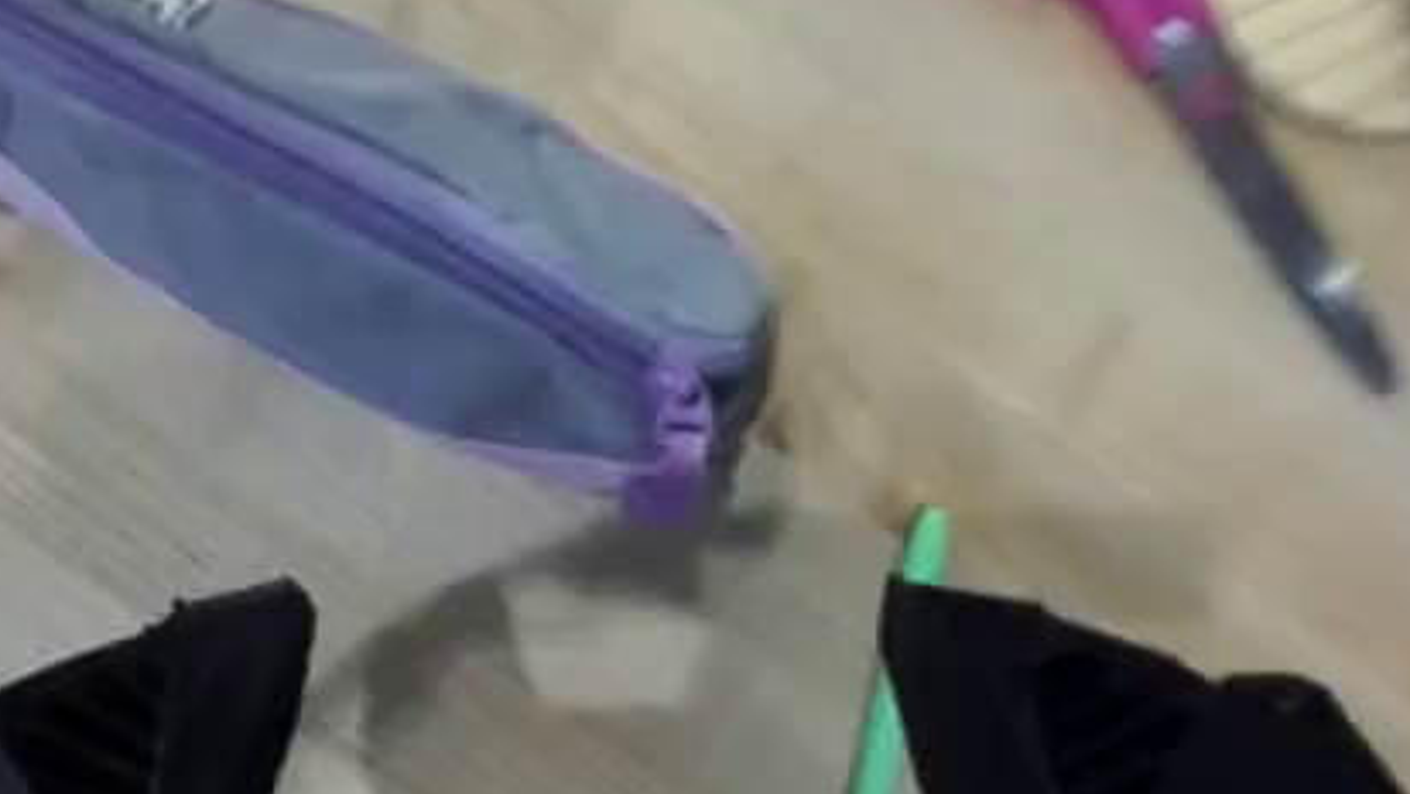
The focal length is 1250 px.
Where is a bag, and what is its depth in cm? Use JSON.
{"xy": [350, 200], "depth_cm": 23.8}
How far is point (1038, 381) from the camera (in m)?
0.34
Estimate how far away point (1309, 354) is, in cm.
33.7
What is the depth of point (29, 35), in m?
0.24
